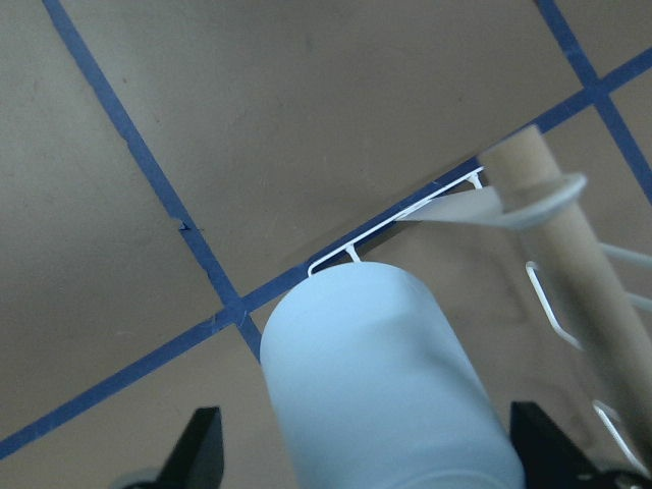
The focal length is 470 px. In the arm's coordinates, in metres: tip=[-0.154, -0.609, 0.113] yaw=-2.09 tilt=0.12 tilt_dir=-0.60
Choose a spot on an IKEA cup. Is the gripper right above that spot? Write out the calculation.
IKEA cup: pixel (386, 397)
Where the gripper would land: (363, 416)
Gap right in the picture ≈ 0.004 m
Gap up in the picture ≈ 0.017 m
Picture right, in the arm's axes = (cos(yaw), sin(yaw)) = (cos(-2.09), sin(-2.09)) = (-0.496, -0.868)
Picture up, in the arm's axes = (-sin(yaw), cos(yaw)) = (0.868, -0.496)
Move = gap right × picture right + gap up × picture up = 0.004 × (-0.496, -0.868) + 0.017 × (0.868, -0.496) = (0.013, -0.012) m
Goal = tip + move = (-0.154, -0.609) + (0.013, -0.012) = (-0.141, -0.621) m
Distance to move = √(0.013² + (-0.012)²) = 0.018 m
Lined up (within 0.02 m)? 0.018 < 0.02, so yes
